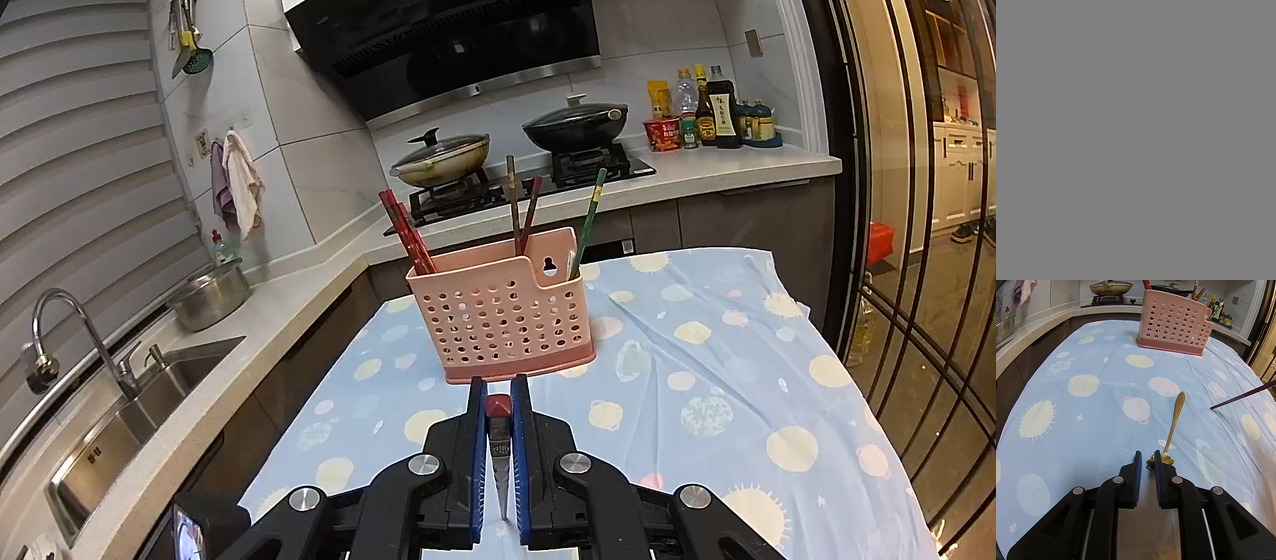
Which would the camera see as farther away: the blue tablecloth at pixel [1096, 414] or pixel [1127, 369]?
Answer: pixel [1127, 369]
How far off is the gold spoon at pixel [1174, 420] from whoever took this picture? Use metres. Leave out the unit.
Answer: 0.160
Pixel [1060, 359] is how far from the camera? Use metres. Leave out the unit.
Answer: 0.229
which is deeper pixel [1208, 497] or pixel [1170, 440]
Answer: pixel [1170, 440]
